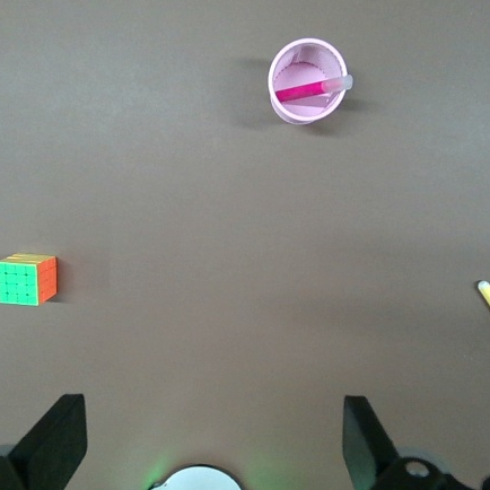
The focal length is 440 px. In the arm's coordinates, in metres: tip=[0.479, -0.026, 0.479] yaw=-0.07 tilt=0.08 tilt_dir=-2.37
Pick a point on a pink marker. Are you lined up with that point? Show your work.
Pink marker: at (338, 84)
Spot straight below the gripper: (253, 251)
Offset right in the picture: about 0.102 m
Offset up in the picture: about 0.206 m
Picture right, in the arm's axes = (cos(yaw), sin(yaw)) = (cos(-0.07), sin(-0.07)) = (0.998, -0.070)
Picture up, in the arm's axes = (-sin(yaw), cos(yaw)) = (0.070, 0.998)
Move = offset right * picture right + offset up * picture up = 0.102 * (0.998, -0.070) + 0.206 * (0.070, 0.998) = (0.116, 0.198) m
Target = tip + move = (0.479, -0.026) + (0.116, 0.198) = (0.595, 0.172) m
Length of the move = sqrt(0.116^2 + 0.198^2) = 0.229 m
Lined up (within 0.02 m)? 0.229 >= 0.02, so no
